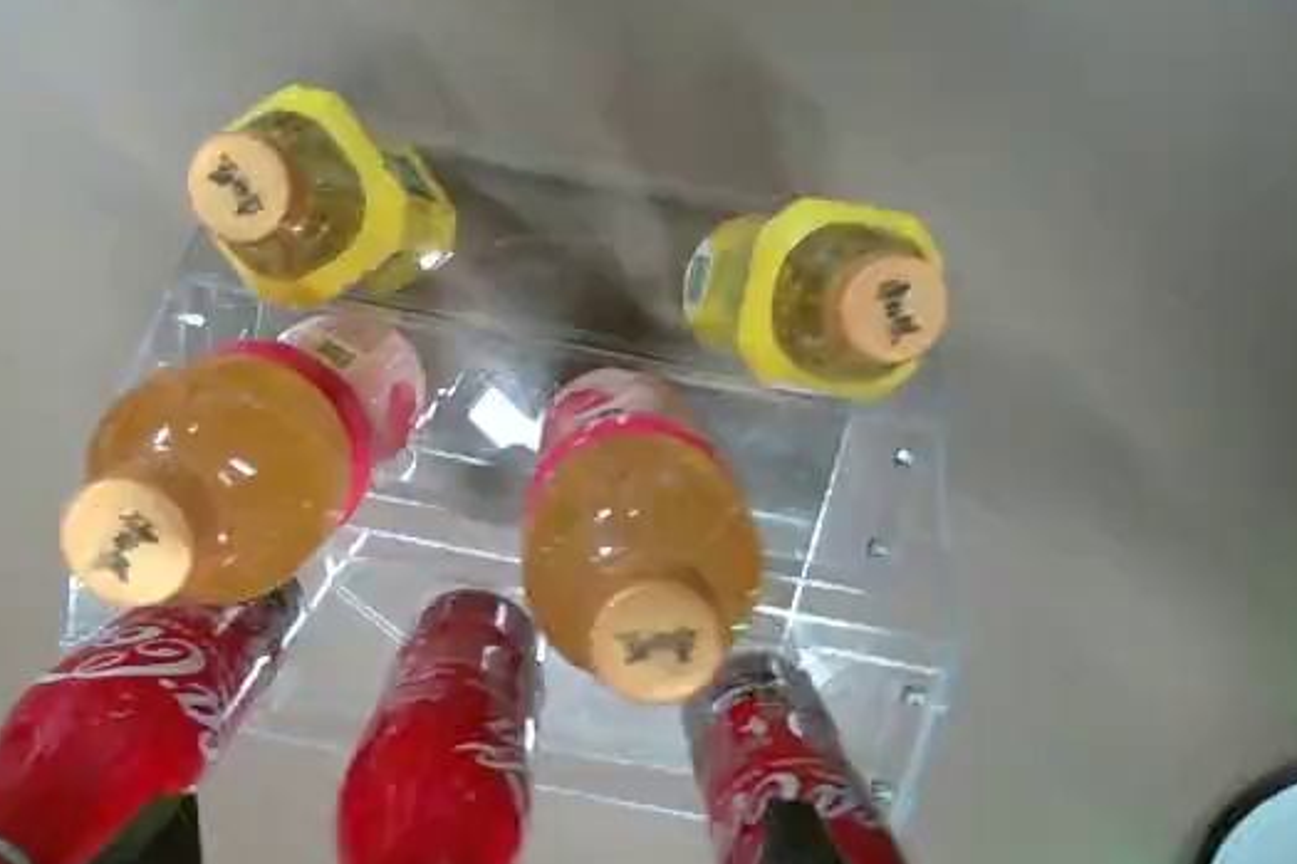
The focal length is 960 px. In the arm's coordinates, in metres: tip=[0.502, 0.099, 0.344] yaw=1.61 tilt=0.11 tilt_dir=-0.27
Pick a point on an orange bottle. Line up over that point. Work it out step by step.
Orange bottle: at (642, 543)
Where the gripper would land: (525, 614)
Offset right in the image ≈ 0.029 m
Offset up in the image ≈ 0.021 m
Image right, in the arm's axes = (cos(yaw), sin(yaw)) = (cos(1.61), sin(1.61)) = (-0.039, 0.999)
Image up, in the arm's axes = (-sin(yaw), cos(yaw)) = (-0.999, -0.039)
Move = offset right · image right + offset up · image up = 0.029 · (-0.039, 0.999) + 0.021 · (-0.999, -0.039) = (-0.022, 0.028) m
Goal = tip + move = (0.502, 0.099) + (-0.022, 0.028) = (0.480, 0.127) m
Length of the move = √((-0.022)² + 0.028²) = 0.036 m
Already lined up (within 0.02 m)? 0.036 ≥ 0.02, so no
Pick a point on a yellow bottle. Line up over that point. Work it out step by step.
Yellow bottle: at (823, 295)
Where the gripper would land: (525, 614)
Offset right in the image ≈ 0.083 m
Offset up in the image ≈ 0.078 m
Image right, in the arm's axes = (cos(yaw), sin(yaw)) = (cos(1.61), sin(1.61)) = (-0.039, 0.999)
Image up, in the arm's axes = (-sin(yaw), cos(yaw)) = (-0.999, -0.039)
Move = offset right · image right + offset up · image up = 0.083 · (-0.039, 0.999) + 0.078 · (-0.999, -0.039) = (-0.081, 0.080) m
Goal = tip + move = (0.502, 0.099) + (-0.081, 0.080) = (0.421, 0.179) m
Length of the move = √((-0.081)² + 0.080²) = 0.114 m
Already lined up (within 0.02 m)? 0.114 ≥ 0.02, so no
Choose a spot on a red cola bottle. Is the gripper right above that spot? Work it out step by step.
Red cola bottle: at (431, 808)
Where the gripper would land: (525, 614)
Offset right in the image ≈ -0.022 m
Offset up in the image ≈ -0.040 m
Image right, in the arm's axes = (cos(yaw), sin(yaw)) = (cos(1.61), sin(1.61)) = (-0.039, 0.999)
Image up, in the arm's axes = (-sin(yaw), cos(yaw)) = (-0.999, -0.039)
Move = offset right · image right + offset up · image up = -0.022 · (-0.039, 0.999) + (-0.040) · (-0.999, -0.039) = (0.041, -0.020) m
Goal = tip + move = (0.502, 0.099) + (0.041, -0.020) = (0.543, 0.079) m
Length of the move = √(0.041² + (-0.020)²) = 0.046 m
Lined up (within 0.02 m)? 0.046 ≥ 0.02, so no
